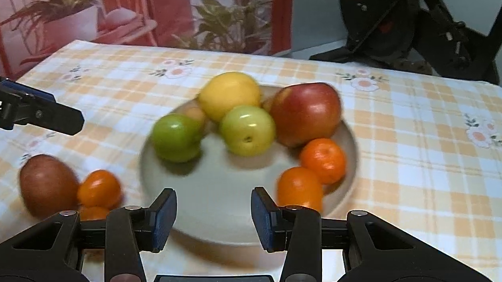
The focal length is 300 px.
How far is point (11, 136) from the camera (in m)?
0.36
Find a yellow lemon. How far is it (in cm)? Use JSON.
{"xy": [232, 89], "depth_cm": 28.5}
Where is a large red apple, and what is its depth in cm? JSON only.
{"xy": [306, 113], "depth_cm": 24.1}
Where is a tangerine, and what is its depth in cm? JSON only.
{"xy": [99, 190], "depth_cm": 23.6}
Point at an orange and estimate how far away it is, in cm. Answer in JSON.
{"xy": [321, 156], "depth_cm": 22.5}
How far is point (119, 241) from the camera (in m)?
0.08
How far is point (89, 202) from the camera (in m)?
0.23
